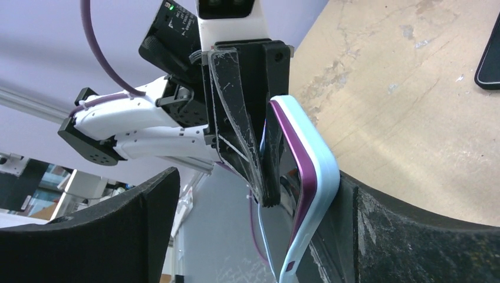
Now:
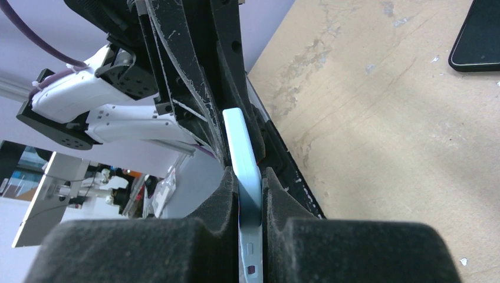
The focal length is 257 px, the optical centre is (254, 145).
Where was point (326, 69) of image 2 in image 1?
[347, 89]
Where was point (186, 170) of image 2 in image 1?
[203, 188]
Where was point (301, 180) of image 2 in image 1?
hidden
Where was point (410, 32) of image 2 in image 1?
[431, 53]
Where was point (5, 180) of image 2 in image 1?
[28, 197]
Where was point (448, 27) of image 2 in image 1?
[471, 48]
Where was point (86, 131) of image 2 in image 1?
[114, 148]
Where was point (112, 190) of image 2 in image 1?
hidden
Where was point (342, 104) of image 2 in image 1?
[366, 122]
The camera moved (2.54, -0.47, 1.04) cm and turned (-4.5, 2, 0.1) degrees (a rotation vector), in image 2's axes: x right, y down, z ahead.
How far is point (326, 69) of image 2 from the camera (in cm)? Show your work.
In image 1: (347, 89)
Lens distortion: small
With the camera's turn undone = (347, 89) rotated by (4.5, -2, -0.1) degrees = (339, 68)
Parallax in x = 339 − 326 = 13 px
Pixels from centre = 339 − 254 = 85 px
Depth = (focal length × move right − pixels from centre × move ahead) / parallax = (257 × 2.54 − 85 × 1.04) / 13 = (652.78 − 88.4) / 13 = 564.38 / 13 = 43.4 cm
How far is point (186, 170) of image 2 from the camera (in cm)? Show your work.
In image 1: (203, 188)
Lens distortion: small
With the camera's turn undone = (203, 188) rotated by (4.5, -2, -0.1) degrees = (194, 168)
Parallax in x = 194 − 186 = 8 px, too small to triangulate
Estimated depth ≈ 82.2 cm
